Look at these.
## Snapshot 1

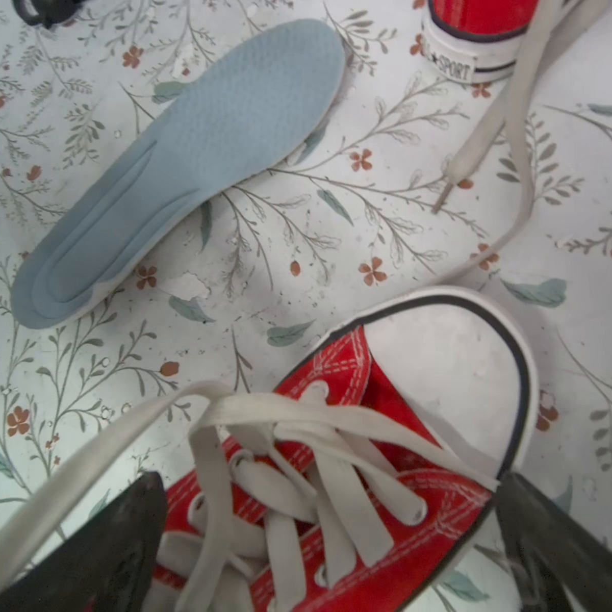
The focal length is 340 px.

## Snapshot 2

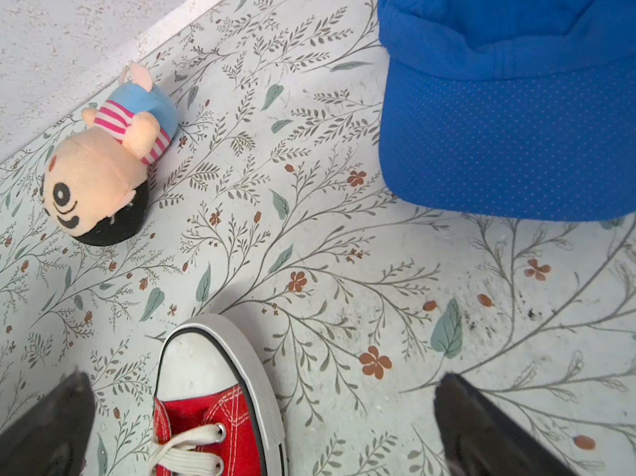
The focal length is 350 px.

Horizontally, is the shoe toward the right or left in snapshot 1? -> Right.
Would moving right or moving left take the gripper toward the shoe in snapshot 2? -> Left.
